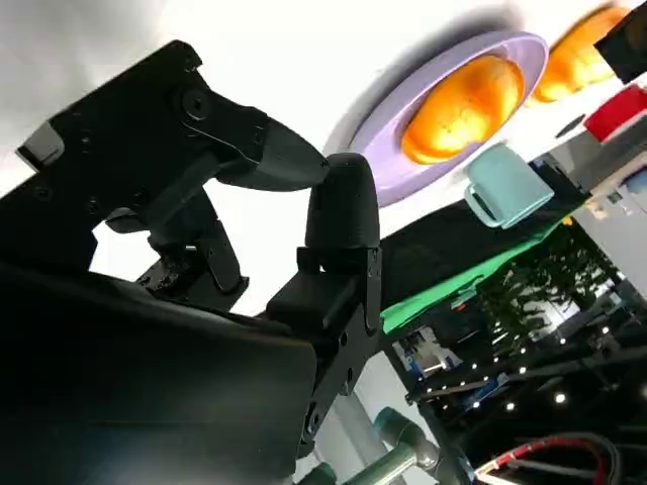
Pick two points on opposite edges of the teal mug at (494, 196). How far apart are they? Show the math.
Real size ~ 9.1 cm
Edge pixels: (475, 214), (527, 165)
Size in pixels = sqrt((527 - 475)**2 + (214 - 165)**2) = 71 px
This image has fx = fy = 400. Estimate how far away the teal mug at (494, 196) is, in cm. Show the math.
Depth = focal length * real size / size in pixels = 400 * 9.1 / 71 = 51.3 cm
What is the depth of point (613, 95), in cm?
64.4
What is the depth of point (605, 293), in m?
4.187
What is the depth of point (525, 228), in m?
1.024
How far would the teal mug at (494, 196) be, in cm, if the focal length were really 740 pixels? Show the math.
Depth = focal length * real size / size in pixels = 740 * 9.1 / 71 = 94.8 cm
